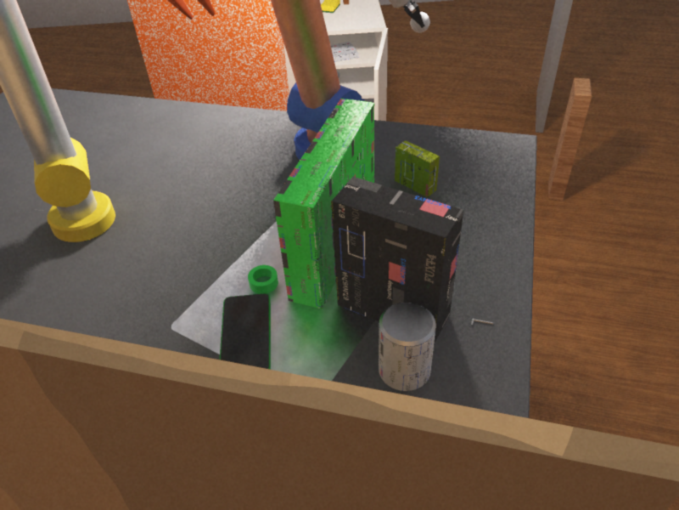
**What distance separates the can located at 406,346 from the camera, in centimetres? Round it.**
Approximately 77 centimeters.

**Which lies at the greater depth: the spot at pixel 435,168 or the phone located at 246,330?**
The spot at pixel 435,168, by depth.

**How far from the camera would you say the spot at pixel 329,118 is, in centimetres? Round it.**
It's roughly 97 centimeters from the lens.

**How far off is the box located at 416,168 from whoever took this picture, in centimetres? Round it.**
Roughly 112 centimeters.

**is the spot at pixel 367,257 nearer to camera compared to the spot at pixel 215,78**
Yes.

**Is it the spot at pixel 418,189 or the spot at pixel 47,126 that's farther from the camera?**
My answer is the spot at pixel 418,189.

